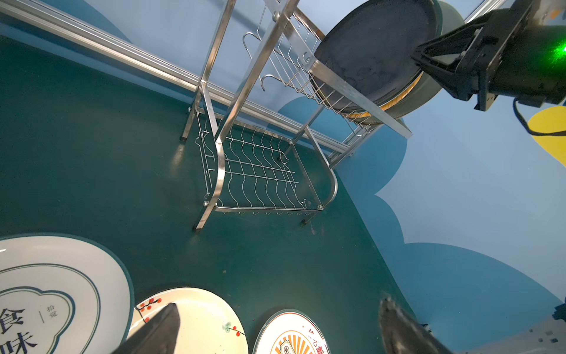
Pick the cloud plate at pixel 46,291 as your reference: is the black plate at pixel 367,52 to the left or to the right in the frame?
right
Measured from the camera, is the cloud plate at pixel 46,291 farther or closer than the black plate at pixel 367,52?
closer
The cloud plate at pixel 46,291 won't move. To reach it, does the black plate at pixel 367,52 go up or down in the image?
down
